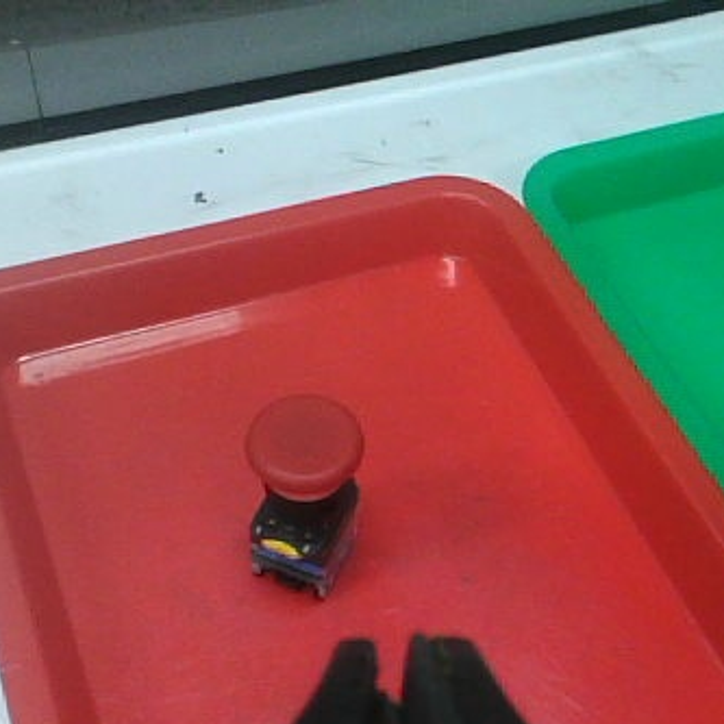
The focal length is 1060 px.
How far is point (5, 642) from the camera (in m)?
0.34
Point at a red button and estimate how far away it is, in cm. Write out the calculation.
Location: (305, 444)
Endpoints: (263, 482), (346, 409)
Apparent size = sqrt((346 - 263)^2 + (482 - 409)^2) = 111 px
Actual size ≈ 3.7 cm
Depth = focal length * actual size / apparent size = 1060 * 3.7 / 111 = 35.3 cm
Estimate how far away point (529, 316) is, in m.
0.47
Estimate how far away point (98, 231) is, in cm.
49.7
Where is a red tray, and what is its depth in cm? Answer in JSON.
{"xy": [546, 522], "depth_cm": 42.0}
